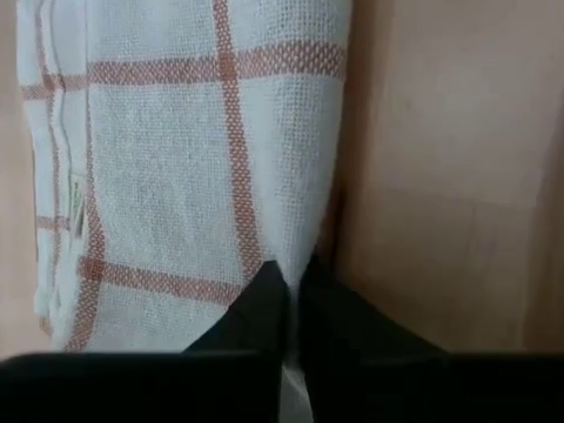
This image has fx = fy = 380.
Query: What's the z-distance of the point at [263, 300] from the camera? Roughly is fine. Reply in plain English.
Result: 8 cm.
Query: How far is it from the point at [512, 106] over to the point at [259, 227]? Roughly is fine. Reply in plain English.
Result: About 7 cm apart.
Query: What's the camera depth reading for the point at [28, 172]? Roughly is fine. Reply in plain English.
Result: I'd estimate 20 cm.
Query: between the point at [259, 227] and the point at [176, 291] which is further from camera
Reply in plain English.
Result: The point at [176, 291], it's more distant.
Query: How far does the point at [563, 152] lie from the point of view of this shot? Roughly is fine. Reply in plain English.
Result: Approximately 7 cm.
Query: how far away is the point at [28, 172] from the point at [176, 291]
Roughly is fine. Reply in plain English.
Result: I get 13 cm.
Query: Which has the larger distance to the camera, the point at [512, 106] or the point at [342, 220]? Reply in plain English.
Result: My answer is the point at [342, 220].
